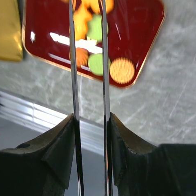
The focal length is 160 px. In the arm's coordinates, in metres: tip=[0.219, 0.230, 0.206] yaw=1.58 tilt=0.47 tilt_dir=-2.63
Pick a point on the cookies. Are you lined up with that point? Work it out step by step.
Cookies: pixel (96, 62)
Spot straight below the gripper: (118, 65)
Error right in the picture ≈ -0.045 m
Error up in the picture ≈ 0.002 m
Picture right, in the arm's axes = (cos(yaw), sin(yaw)) = (cos(1.58), sin(1.58)) = (-0.009, 1.000)
Picture up, in the arm's axes = (-sin(yaw), cos(yaw)) = (-1.000, -0.009)
Move = error right · picture right + error up · picture up = -0.045 · (-0.009, 1.000) + 0.002 · (-1.000, -0.009) = (-0.002, -0.045) m
New position = tip + move = (0.219, 0.230) + (-0.002, -0.045) = (0.217, 0.185) m
Length of the move = √((-0.002)² + (-0.045)²) = 0.045 m
Lined up (within 0.02 m)? 0.045 ≥ 0.02, so no
